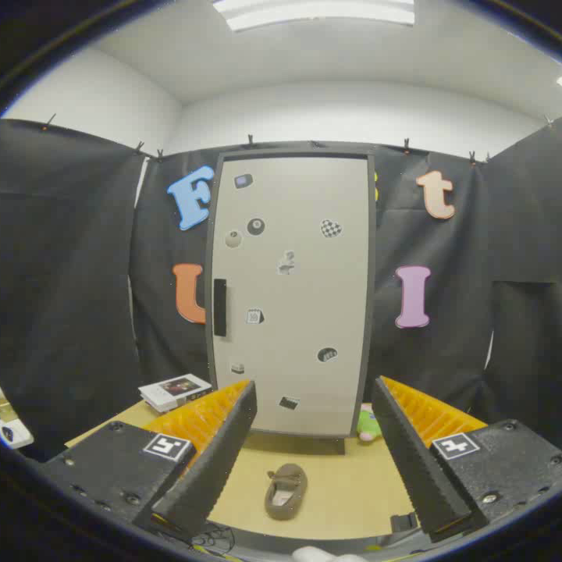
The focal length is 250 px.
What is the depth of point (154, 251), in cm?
113.8
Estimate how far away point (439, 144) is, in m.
1.09
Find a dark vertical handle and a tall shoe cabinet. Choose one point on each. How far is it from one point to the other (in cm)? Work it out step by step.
Dark vertical handle: pixel (221, 306), depth ≈ 55.8 cm
Tall shoe cabinet: pixel (293, 297), depth ≈ 54.6 cm
Gap across the image ≈ 17.1 cm
Depth gap = 55.8 - 54.6 = 1.2 cm
Distance = √(gap across the image² + depth gap²) = √(17.1² + 1.2²) = 17.1 cm
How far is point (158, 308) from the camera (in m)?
1.14
